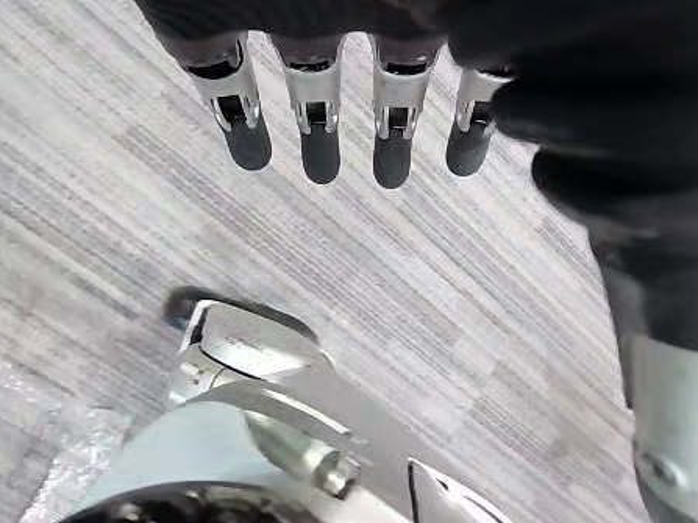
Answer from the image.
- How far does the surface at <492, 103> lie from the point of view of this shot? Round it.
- about 7 centimeters
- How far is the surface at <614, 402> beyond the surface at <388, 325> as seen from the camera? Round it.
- about 13 centimeters
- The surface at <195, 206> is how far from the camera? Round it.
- about 57 centimeters
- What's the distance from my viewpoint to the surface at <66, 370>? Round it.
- about 53 centimeters
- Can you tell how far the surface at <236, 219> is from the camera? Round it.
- about 59 centimeters
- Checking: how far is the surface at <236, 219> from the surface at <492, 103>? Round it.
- about 53 centimeters
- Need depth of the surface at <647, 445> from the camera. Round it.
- about 8 centimeters
